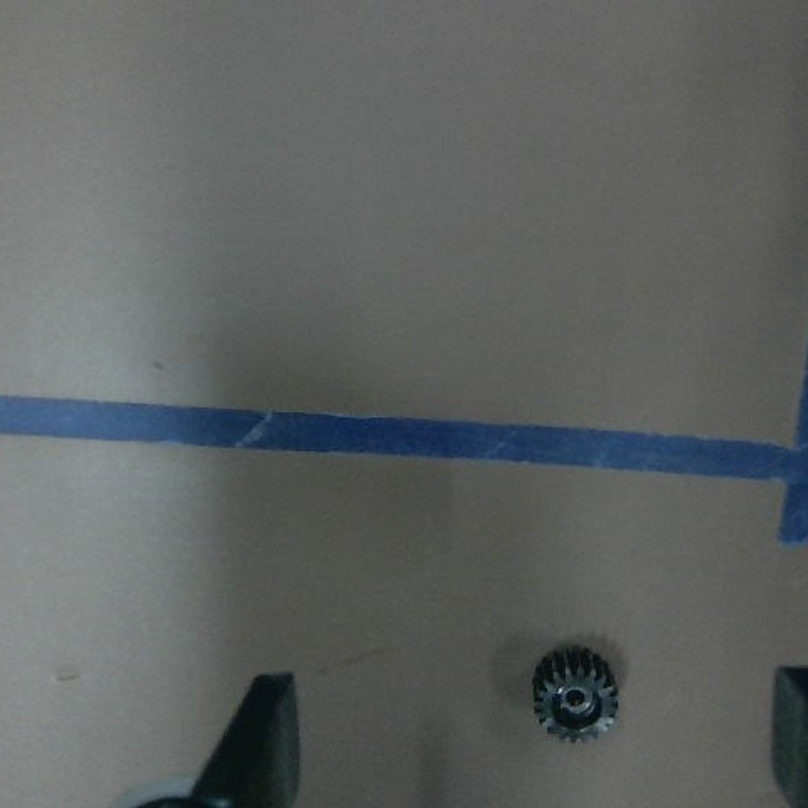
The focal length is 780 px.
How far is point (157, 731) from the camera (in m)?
0.222
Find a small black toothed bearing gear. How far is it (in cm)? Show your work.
Position in the image: (574, 691)
Edge pixels: (533, 696), (617, 691)
Size in pixels = √((617 − 533)² + (696 − 691)²) = 84 px
Physical size ≈ 2.3 cm
Distance = focal length × physical size ÷ size in pixels = 780 × 2.3 ÷ 84 = 21.4 cm
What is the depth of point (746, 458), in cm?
20.0
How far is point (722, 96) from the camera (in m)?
0.181
